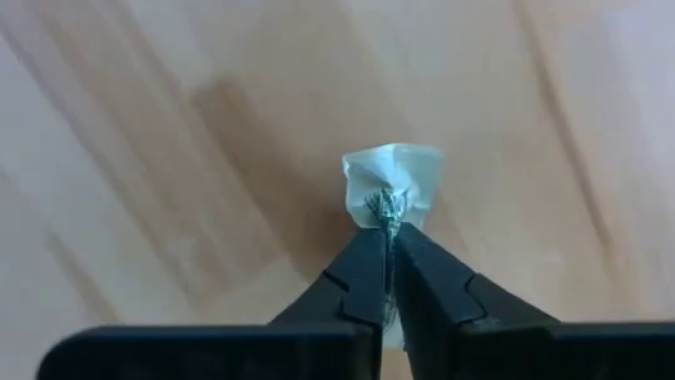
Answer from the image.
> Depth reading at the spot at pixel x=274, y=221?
0.107 m.
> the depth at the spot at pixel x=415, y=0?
0.097 m.
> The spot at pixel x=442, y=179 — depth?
0.108 m.
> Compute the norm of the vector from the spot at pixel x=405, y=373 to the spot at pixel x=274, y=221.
0.059 m.
